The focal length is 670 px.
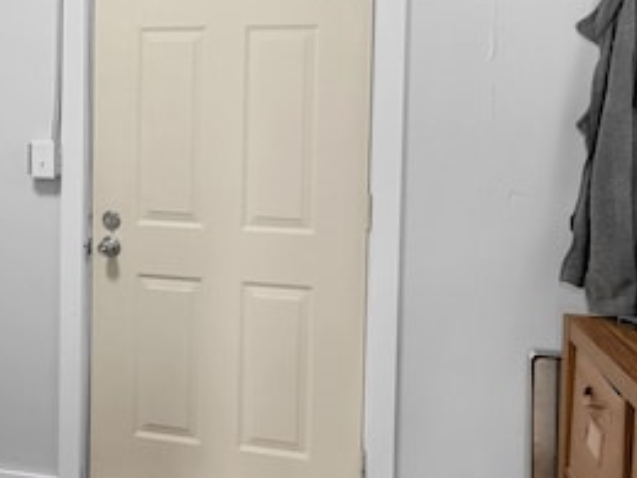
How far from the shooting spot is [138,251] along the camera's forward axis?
2144 millimetres

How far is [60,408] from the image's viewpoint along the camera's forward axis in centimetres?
222

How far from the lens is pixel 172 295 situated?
216cm

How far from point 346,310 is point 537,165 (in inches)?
27.3

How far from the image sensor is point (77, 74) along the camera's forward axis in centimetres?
200

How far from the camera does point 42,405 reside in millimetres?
2242

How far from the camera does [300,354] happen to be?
7.12 ft

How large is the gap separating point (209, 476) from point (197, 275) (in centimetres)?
65

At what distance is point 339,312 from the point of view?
6.97 feet

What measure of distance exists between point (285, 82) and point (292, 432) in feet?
3.59

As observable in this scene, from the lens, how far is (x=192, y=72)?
201 centimetres

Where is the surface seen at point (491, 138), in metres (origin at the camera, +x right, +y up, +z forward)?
(0.48, 0.30, 1.97)

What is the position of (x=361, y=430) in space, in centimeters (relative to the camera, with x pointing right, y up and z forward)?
(11, -56, 218)

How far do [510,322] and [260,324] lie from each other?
0.73 m

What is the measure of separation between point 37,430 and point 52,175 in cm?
87

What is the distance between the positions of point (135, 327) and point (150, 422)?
318mm

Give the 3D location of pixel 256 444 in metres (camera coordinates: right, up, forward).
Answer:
(-0.22, -0.64, 2.24)

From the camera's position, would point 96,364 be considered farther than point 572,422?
Yes

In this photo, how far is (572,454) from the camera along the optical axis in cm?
189
